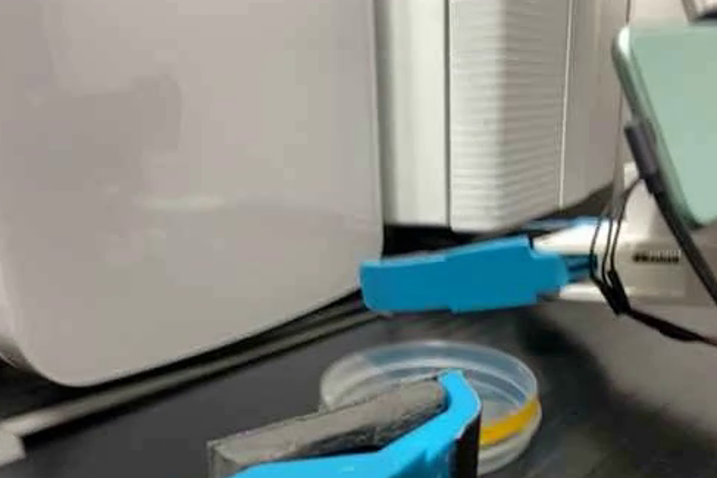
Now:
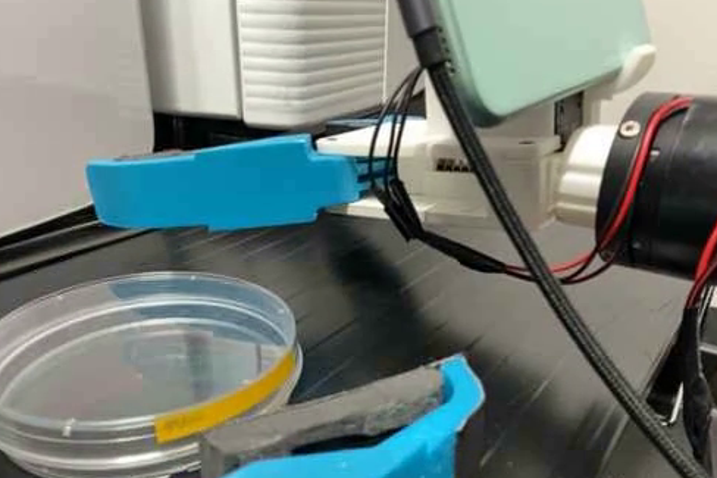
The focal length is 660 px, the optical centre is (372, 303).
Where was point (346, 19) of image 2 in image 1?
[534, 146]
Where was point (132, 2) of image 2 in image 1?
[374, 144]
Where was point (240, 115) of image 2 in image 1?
[448, 224]
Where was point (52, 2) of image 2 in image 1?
[325, 149]
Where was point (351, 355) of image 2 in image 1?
[562, 412]
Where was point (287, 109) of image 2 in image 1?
[487, 217]
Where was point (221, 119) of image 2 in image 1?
[432, 228]
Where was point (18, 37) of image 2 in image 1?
[303, 175]
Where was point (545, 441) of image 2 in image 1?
out of view
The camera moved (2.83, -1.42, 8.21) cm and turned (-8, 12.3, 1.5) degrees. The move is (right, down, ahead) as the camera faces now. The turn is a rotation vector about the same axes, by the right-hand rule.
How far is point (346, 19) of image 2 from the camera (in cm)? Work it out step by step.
Same point in image 1: (534, 146)
Lens distortion: small
Corrected for the turn = (534, 146) rotated by (8, -12.3, -1.5) degrees = (387, 48)
Disparity in x = 387 - 346 = 41 px
Pixels from centre = 387 - 372 = 15 px
Depth = (focal length * move right - pixels from centre * move ahead) / disparity = (660 * 2.83 - 15 * 8.21) / 41 = (1867.8 - 123.15) / 41 = 1744.65 / 41 = 42.6 cm
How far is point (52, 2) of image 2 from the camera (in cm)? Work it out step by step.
Same point in image 1: (325, 149)
Lens distortion: small
Corrected for the turn = (325, 149) rotated by (8, -12.3, -1.5) degrees = (167, 42)
Disparity in x = 167 - 52 = 115 px
Pixels from centre = 167 - 372 = -205 px
Depth = (focal length * move right - pixels from centre * move ahead) / disparity = (660 * 2.83 - (-205) * 8.21) / 115 = (1867.8 - (-1683.05)) / 115 = 3550.85 / 115 = 30.9 cm
